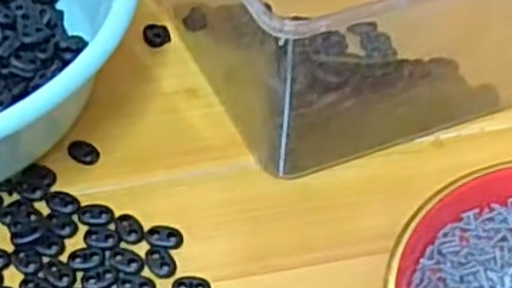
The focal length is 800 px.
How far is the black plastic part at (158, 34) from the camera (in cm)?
57.9
